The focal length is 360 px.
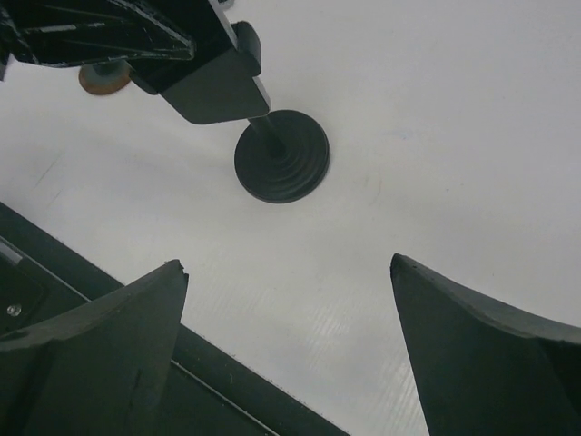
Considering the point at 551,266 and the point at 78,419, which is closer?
the point at 78,419

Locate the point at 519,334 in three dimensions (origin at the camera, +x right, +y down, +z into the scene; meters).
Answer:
(0.044, 0.022, 0.068)

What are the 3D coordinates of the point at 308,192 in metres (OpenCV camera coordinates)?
(0.018, -0.034, 0.390)

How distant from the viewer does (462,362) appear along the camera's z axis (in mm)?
88

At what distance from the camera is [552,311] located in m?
0.32

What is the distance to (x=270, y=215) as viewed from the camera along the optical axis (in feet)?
1.30

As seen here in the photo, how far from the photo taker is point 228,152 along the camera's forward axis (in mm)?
436

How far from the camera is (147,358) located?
0.352 feet

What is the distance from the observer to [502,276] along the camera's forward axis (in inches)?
13.27

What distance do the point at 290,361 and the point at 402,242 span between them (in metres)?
0.16

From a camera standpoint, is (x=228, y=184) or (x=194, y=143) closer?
(x=228, y=184)

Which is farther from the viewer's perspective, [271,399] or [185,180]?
[185,180]

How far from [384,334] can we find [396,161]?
188mm

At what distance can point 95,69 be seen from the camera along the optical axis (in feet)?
1.68

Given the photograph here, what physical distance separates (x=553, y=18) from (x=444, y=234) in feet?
1.05

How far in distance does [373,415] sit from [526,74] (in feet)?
1.35

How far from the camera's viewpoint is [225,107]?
10.05 inches
